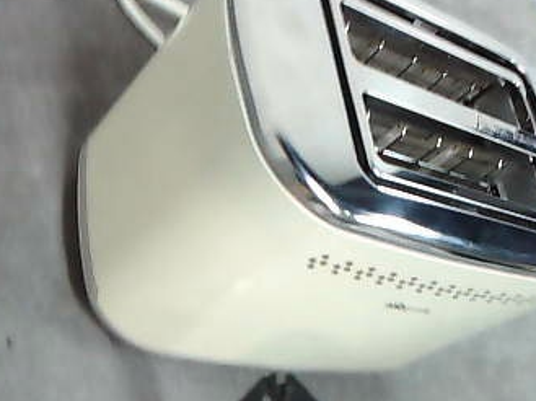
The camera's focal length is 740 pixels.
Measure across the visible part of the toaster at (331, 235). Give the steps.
Real size ≈ 21.6 cm
Edges: (269, 367), (440, 9)
Size in pixels = √((440 − 269)² + (367 − 9)²) = 397 px
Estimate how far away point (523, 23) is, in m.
0.964
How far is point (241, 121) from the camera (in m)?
0.279
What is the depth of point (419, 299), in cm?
35.5
